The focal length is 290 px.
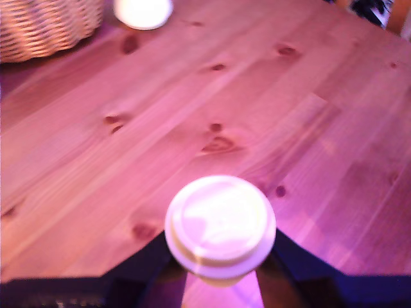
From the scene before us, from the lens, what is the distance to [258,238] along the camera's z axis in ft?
0.270

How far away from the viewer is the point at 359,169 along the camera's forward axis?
1.096 feet

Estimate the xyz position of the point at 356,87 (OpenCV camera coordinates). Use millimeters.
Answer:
(208, -92, 403)

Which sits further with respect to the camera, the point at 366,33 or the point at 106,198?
the point at 366,33

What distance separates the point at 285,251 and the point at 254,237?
0.69 inches

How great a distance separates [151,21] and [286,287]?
0.446 metres

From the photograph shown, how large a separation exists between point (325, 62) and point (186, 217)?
0.415 meters

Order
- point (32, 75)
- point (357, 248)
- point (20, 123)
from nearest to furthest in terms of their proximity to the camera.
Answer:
1. point (357, 248)
2. point (20, 123)
3. point (32, 75)

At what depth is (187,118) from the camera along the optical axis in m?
0.369

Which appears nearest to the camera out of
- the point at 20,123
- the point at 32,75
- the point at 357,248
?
the point at 357,248

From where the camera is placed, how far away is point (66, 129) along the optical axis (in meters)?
0.355

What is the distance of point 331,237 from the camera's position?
29.2 cm

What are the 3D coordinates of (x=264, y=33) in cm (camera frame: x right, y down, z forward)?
(9.5, -19.1, 46.2)

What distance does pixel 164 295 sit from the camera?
91 mm

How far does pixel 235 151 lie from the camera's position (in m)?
0.344

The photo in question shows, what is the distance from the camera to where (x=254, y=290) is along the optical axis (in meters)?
0.265

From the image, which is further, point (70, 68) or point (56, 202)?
point (70, 68)

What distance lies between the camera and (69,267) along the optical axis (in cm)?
27.2

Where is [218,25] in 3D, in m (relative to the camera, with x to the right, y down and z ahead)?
(0.022, -0.207, 0.469)

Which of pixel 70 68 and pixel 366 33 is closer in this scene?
pixel 70 68

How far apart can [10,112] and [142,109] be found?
16.3cm

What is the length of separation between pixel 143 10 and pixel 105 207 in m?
0.299

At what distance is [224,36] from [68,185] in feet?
1.026
